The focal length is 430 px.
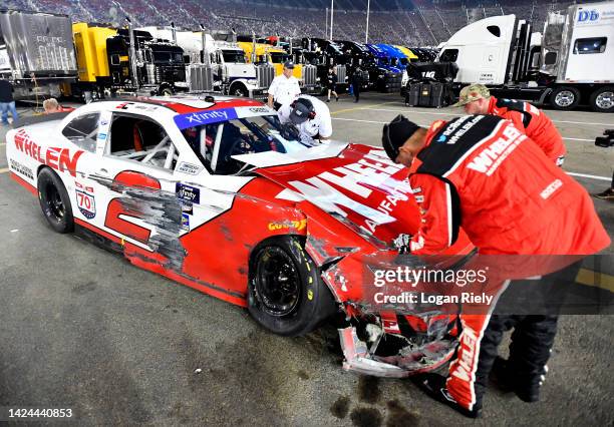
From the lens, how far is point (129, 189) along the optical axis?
342cm

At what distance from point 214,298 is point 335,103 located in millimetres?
14704

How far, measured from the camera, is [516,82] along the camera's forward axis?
56.3ft

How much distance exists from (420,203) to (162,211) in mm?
2060

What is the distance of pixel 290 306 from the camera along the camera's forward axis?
2.66 metres

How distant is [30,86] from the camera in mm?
14016

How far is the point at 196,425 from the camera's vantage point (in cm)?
214

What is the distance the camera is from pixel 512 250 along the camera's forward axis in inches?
72.8

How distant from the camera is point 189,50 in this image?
19.0m

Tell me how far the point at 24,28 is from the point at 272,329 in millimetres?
15721

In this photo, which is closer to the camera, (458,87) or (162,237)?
(162,237)

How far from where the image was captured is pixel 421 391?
2.36 metres

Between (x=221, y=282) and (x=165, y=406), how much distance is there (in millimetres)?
928

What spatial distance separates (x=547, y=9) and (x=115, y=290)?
6282 centimetres

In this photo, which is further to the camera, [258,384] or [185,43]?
[185,43]

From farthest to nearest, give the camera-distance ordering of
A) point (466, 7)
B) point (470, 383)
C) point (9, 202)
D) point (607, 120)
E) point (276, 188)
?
point (466, 7) > point (607, 120) > point (9, 202) > point (276, 188) > point (470, 383)

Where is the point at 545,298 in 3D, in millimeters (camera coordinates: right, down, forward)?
(1123, 399, 2021)

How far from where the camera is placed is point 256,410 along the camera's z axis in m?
2.23

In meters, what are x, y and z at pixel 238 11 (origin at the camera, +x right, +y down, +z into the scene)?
(-9.20, -27.08, 57.47)

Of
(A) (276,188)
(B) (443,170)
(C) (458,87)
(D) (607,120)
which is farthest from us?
(C) (458,87)

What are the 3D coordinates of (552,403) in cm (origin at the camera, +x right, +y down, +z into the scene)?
(129, 100, 226)

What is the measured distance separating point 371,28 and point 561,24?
4976 cm

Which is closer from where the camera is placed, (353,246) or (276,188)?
(353,246)
